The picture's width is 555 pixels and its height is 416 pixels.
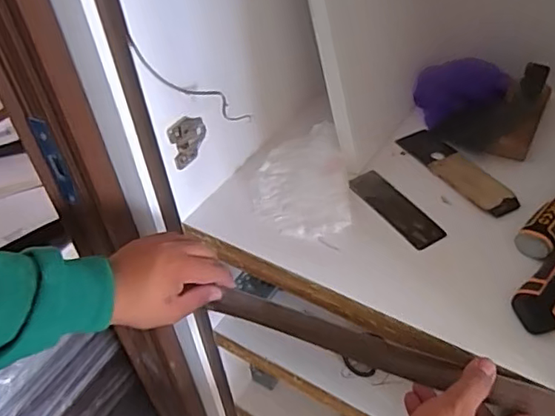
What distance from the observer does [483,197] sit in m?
0.602

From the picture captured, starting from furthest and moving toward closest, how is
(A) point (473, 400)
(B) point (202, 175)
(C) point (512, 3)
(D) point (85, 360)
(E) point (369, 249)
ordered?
(D) point (85, 360) → (C) point (512, 3) → (B) point (202, 175) → (E) point (369, 249) → (A) point (473, 400)

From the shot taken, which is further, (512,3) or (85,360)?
(85,360)

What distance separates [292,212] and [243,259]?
0.076 meters

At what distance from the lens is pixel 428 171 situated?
0.644 meters

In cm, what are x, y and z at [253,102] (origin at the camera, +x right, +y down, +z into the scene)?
(-3.1, -14.5, 73.2)

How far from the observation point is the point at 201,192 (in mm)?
626

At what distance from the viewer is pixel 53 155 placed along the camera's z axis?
1.941 ft

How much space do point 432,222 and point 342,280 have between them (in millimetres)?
127

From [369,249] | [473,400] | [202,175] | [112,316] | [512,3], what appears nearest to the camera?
[473,400]

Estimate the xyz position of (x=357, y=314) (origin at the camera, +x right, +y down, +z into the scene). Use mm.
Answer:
(81, 106, 537)

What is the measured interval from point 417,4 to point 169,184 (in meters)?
0.382

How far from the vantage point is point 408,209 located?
60.4 centimetres

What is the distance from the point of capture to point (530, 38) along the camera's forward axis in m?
0.721

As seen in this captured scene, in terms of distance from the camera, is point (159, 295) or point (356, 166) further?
point (356, 166)

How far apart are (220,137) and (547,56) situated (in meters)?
0.486

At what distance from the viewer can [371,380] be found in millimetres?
695

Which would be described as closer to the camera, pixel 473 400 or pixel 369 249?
pixel 473 400

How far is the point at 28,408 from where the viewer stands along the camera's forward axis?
781mm

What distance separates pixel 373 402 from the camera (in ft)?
2.235

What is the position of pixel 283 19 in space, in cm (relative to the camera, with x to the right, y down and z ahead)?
(0.8, -22.6, 63.2)

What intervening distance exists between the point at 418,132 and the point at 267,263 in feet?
0.944

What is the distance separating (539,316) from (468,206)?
0.514 ft
